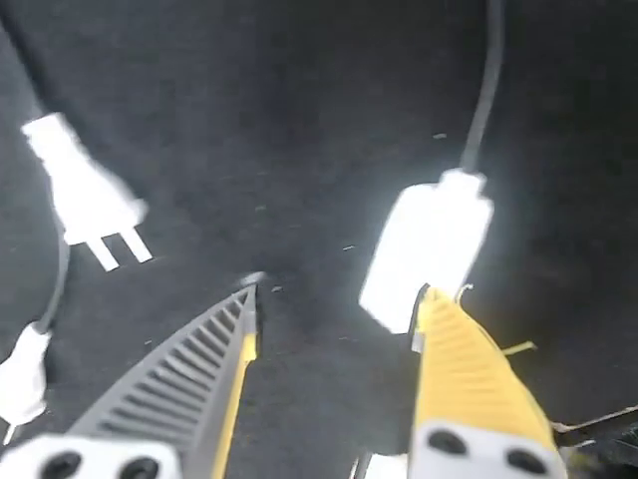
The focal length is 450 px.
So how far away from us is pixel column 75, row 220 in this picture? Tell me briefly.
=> 151 millimetres.
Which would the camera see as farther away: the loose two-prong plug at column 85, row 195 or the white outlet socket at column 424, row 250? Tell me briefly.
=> The farther one is the white outlet socket.
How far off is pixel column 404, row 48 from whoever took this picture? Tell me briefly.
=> Around 138 millimetres.
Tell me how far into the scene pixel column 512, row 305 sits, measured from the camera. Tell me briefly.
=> I'd estimate 188 millimetres.
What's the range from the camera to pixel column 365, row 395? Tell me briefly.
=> The depth is 207 millimetres.
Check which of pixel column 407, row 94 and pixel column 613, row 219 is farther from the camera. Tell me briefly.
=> Pixel column 613, row 219 is farther.
